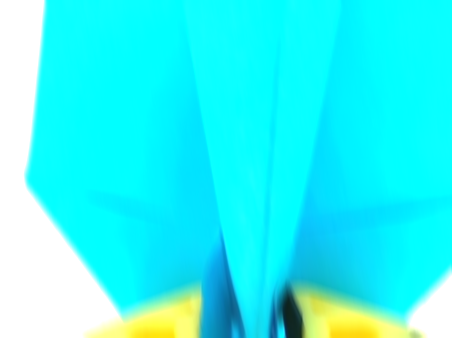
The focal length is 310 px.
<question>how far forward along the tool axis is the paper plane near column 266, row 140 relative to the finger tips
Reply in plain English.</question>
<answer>The paper plane near column 266, row 140 is 7 millimetres ahead.</answer>
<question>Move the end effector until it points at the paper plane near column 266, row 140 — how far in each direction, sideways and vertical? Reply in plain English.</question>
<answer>Slide 3 millimetres to the right and 49 millimetres up.</answer>
